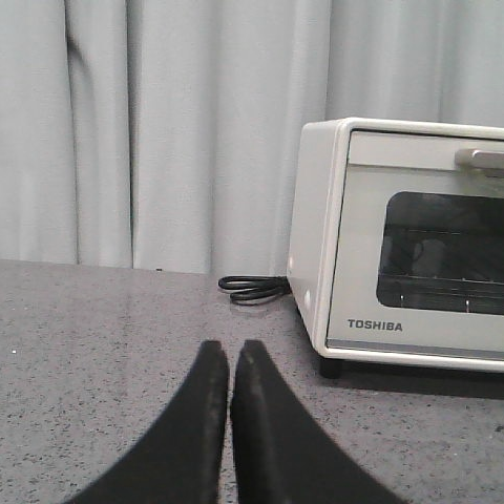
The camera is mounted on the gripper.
<question>Must the jaws be moved left so they line up with the oven at (442, 314)? True or false?</question>
<answer>False</answer>
<question>What advance is still needed to bring the fingertips level with the oven at (442, 314)?</question>
<answer>Around 24.3 centimeters to go.</answer>
